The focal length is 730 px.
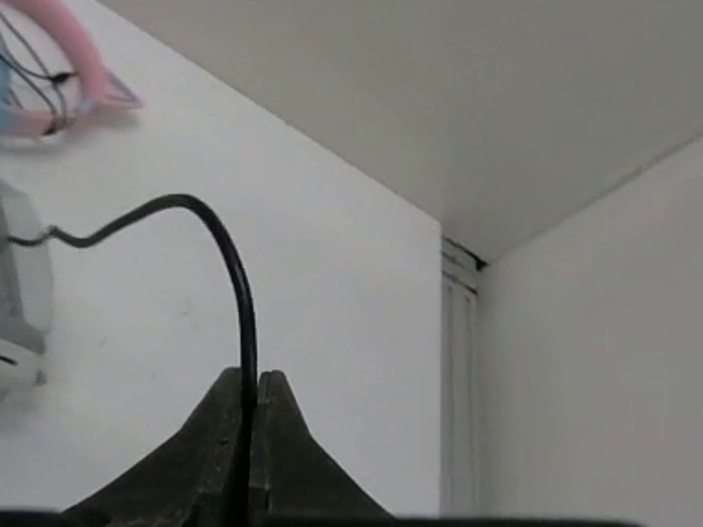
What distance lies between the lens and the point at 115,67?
68.1 cm

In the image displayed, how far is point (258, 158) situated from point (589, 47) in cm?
33.5

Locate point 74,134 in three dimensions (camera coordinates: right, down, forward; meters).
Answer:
(-0.240, -0.112, 0.613)

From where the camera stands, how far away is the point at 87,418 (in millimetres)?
498

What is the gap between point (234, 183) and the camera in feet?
2.33

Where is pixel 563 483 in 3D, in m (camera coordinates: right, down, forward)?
(0.202, 0.212, 0.710)

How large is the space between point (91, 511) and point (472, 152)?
0.78 m

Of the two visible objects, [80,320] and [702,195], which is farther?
[702,195]

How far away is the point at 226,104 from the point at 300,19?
0.12 meters

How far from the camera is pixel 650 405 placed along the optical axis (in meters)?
0.68

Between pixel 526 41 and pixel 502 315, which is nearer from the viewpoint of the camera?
pixel 526 41

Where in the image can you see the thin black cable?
[234,252]

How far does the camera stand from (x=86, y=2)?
2.285 ft

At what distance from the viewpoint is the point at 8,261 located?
422mm

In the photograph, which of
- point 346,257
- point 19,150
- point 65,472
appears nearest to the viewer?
point 65,472

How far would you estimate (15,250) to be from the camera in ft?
1.40

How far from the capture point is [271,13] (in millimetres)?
707

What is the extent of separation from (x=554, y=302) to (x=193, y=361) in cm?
44.2
